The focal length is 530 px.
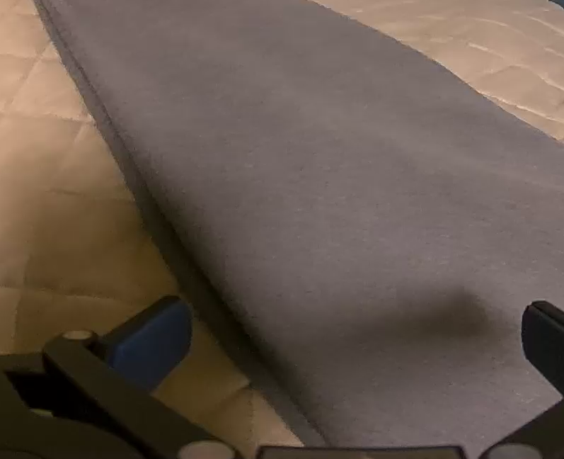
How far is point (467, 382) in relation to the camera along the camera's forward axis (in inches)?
5.91

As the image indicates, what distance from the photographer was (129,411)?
0.07m

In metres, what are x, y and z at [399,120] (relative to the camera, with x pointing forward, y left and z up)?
(0.224, -0.051, 0.048)

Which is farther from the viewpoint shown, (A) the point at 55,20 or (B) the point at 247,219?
(A) the point at 55,20

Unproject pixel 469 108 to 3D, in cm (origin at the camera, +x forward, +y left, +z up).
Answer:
(23.5, -8.9, 5.8)

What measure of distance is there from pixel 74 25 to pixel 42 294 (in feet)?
0.52

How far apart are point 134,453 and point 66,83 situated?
0.726ft

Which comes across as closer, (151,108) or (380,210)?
(380,210)

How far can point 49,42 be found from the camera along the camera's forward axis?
257mm

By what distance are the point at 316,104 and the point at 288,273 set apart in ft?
0.28

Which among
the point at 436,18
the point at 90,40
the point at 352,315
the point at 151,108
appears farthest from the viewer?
the point at 436,18

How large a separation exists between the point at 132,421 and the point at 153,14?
24.4cm

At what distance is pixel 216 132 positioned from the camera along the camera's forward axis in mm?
211

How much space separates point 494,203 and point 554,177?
40mm

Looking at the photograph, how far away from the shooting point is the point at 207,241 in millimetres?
181

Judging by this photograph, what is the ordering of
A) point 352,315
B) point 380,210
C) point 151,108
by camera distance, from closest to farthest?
point 352,315 < point 380,210 < point 151,108

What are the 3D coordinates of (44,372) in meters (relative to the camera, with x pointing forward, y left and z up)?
(0.084, 0.043, -0.026)

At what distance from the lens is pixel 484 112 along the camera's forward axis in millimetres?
235

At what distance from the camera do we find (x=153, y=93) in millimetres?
224

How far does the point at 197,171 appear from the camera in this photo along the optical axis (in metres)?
0.20

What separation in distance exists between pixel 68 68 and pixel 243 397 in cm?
18.4

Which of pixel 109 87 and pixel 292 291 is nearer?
pixel 292 291

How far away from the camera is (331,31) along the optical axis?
0.843 feet
